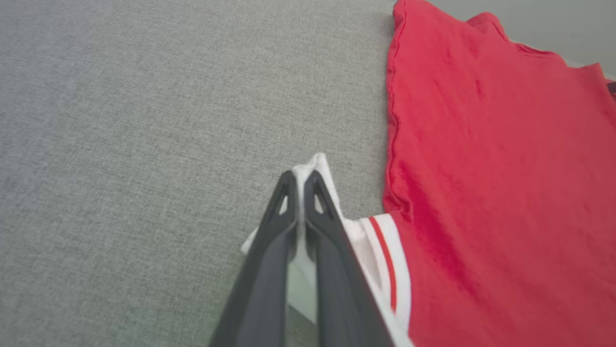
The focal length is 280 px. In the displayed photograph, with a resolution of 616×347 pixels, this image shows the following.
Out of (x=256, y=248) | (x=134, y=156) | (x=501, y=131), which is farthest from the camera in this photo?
(x=501, y=131)

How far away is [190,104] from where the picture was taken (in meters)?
0.178

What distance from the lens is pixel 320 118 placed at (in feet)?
0.636

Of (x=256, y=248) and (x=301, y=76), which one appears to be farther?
(x=301, y=76)

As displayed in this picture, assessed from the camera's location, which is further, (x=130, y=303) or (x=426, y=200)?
(x=426, y=200)

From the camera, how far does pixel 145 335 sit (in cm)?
12.0

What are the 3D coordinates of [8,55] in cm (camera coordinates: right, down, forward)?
(-21.8, -8.6, 17.3)

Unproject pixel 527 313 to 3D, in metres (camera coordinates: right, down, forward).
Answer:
(0.120, 0.077, 0.157)

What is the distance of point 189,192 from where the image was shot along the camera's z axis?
151mm

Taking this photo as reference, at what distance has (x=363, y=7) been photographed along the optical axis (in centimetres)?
29.8

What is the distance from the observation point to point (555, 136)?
236 millimetres

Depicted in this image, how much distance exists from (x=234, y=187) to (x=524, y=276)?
177mm

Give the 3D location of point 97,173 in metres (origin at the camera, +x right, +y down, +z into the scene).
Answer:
(-0.118, 0.000, 0.145)

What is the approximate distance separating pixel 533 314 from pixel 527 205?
0.069m

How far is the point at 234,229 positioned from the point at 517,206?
0.183 m

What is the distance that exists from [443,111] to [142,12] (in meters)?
0.265

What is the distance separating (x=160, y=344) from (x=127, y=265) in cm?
4.0

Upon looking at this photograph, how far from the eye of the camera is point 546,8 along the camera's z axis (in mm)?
494

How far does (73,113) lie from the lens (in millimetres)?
159

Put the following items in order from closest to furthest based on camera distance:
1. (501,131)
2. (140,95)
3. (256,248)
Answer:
(256,248)
(140,95)
(501,131)

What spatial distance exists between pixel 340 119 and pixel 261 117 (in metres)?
0.056

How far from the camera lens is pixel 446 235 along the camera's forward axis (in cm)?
16.5
